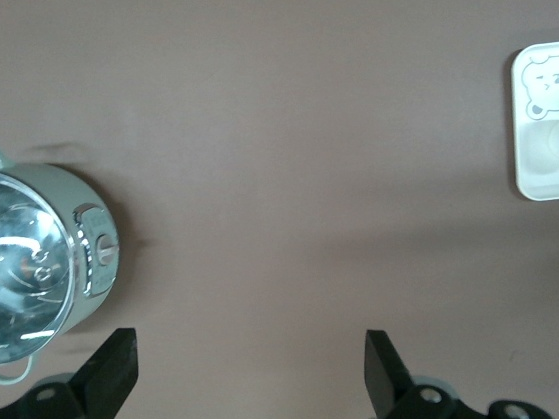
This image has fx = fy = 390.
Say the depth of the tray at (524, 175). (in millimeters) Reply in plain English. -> In camera coordinates, the tray at (524, 175) has a depth of 567 mm.
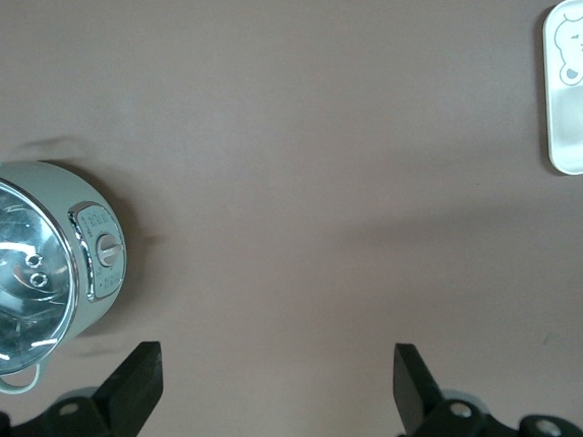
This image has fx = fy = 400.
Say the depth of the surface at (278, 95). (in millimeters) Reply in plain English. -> In camera coordinates, the surface at (278, 95) has a depth of 527 mm.
